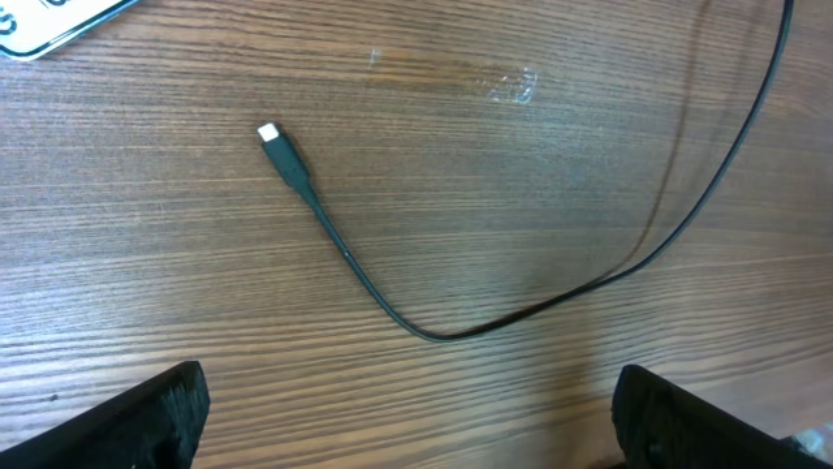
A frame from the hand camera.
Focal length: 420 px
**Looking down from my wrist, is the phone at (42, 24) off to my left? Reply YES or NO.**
YES

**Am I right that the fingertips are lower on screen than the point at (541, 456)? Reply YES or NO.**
NO

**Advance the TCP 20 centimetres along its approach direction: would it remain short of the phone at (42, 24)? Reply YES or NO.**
NO

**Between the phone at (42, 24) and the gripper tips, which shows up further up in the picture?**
the phone at (42, 24)

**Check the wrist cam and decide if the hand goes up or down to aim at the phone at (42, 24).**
up

